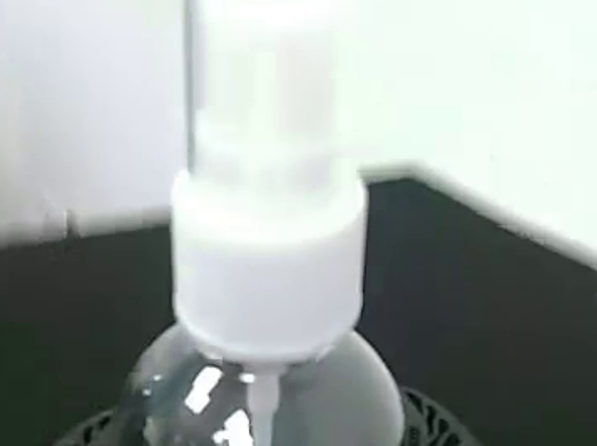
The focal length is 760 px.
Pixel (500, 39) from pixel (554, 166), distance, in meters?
0.082 meters.
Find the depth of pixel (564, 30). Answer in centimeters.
42.5 centimeters.
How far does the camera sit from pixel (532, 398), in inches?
10.1 inches.
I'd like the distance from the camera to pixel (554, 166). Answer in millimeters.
441 millimeters.
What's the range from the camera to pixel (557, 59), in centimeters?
43.1 centimeters.
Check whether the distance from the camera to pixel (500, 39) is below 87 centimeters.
Yes.
